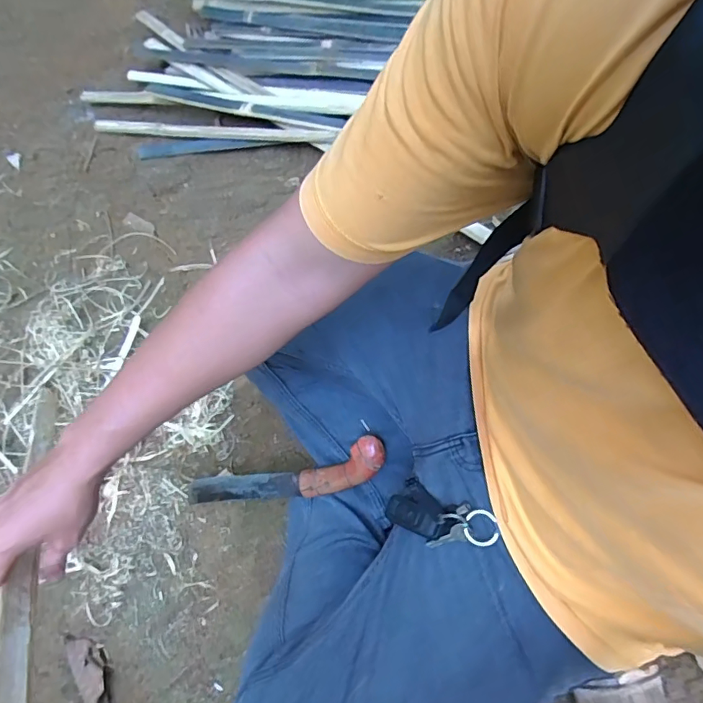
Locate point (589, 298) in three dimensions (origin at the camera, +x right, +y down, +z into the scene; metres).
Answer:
(0.116, -0.026, 0.244)

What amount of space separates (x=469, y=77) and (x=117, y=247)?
909 mm

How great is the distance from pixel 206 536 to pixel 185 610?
0.337ft

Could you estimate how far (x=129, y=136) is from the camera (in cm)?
110.8

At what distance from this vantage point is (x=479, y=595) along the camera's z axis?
1.531ft

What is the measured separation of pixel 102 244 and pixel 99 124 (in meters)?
0.350

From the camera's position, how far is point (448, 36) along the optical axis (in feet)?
0.806

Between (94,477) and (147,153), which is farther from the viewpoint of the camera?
(147,153)

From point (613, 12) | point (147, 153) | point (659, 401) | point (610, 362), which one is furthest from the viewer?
point (147, 153)

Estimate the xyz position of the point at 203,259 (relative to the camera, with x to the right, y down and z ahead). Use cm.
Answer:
(-28.4, -17.6, 94.4)

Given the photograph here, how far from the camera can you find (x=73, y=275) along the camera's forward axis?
3.129 ft

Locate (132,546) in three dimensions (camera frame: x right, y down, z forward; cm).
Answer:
(-33.6, 30.0, 75.4)

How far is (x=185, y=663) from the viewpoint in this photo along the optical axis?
0.693m

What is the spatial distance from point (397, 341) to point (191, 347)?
0.249 metres

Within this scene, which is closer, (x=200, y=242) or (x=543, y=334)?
(x=543, y=334)

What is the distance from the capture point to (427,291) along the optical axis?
0.548 metres

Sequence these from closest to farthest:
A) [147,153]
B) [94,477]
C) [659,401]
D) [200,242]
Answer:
[659,401] < [94,477] < [200,242] < [147,153]

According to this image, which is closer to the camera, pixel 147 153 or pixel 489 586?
pixel 489 586

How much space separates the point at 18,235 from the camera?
102.7 centimetres

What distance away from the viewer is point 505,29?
0.731 feet

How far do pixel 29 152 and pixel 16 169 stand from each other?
0.051m

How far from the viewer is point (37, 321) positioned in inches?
35.54

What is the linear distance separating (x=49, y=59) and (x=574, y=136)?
1.470 meters
